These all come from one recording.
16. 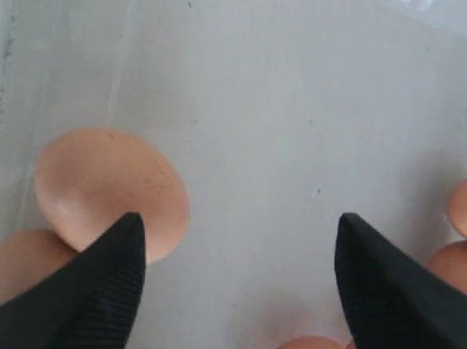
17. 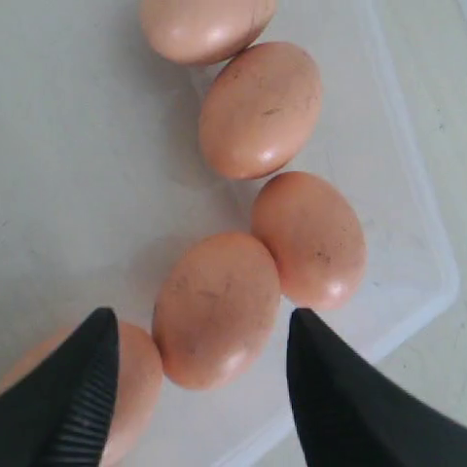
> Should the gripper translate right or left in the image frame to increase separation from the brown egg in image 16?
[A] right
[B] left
A
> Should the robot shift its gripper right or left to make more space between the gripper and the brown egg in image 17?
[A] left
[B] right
A
